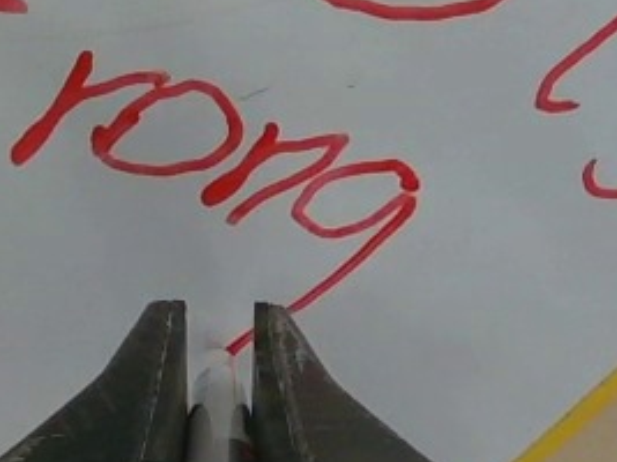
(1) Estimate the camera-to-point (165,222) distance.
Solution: approximately 0.173 m
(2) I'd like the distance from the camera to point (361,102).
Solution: approximately 0.160 m
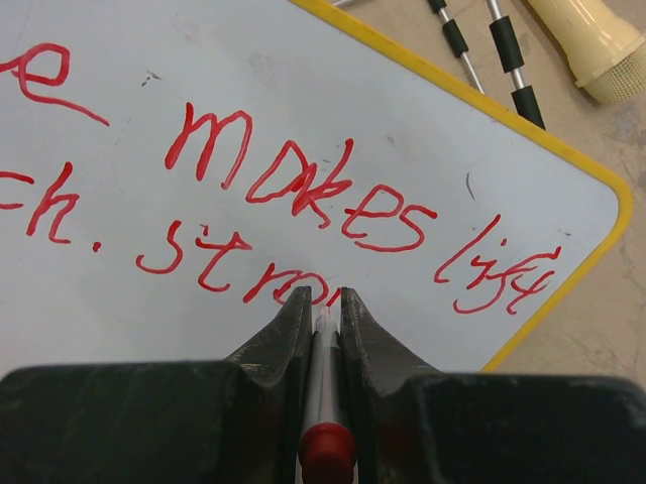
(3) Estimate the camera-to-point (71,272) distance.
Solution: approximately 0.184 m
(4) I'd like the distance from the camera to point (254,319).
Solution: approximately 0.201 m
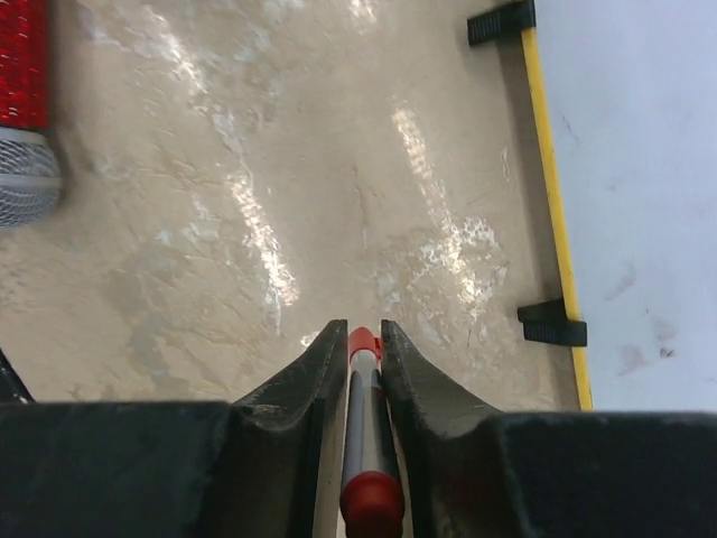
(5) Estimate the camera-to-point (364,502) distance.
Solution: approximately 0.071 m
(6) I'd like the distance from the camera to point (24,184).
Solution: approximately 0.201 m
